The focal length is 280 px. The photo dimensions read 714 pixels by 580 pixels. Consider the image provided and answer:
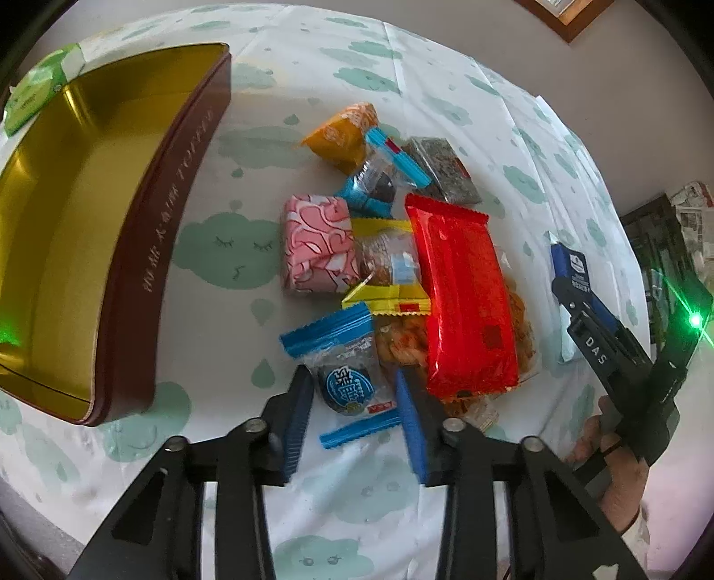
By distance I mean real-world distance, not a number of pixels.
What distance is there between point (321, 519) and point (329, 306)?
11.7 centimetres

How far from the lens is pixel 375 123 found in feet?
0.483

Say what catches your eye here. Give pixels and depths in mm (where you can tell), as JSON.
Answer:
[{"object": "green box", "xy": [40, 89]}, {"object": "grey block", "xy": [440, 170], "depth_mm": 156}, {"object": "long red packet", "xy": [464, 295], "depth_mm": 130}, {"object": "blue-ended packet", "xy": [346, 370], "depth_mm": 114}, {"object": "open gold-lined tin", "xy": [147, 250], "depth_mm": 93}, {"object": "pink packet", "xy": [318, 244], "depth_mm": 119}]

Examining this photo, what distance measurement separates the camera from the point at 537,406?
169mm

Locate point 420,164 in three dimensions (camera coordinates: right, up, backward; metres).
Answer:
(0.042, 0.089, -0.158)

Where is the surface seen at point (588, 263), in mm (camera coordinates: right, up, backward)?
(289, 49, -247)

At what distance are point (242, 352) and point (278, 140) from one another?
0.138 meters

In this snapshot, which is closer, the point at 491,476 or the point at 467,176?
the point at 491,476

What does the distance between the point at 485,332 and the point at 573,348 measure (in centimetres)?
13.3

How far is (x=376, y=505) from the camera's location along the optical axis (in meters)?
0.122

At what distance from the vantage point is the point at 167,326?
115 millimetres

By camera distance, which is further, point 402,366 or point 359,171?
point 359,171

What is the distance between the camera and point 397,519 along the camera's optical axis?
12.2cm

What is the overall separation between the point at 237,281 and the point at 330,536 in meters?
0.148

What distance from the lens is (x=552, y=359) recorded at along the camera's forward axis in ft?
0.608

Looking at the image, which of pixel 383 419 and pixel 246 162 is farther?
pixel 246 162

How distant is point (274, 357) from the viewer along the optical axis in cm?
12.8

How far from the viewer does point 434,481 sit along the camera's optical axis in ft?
0.212
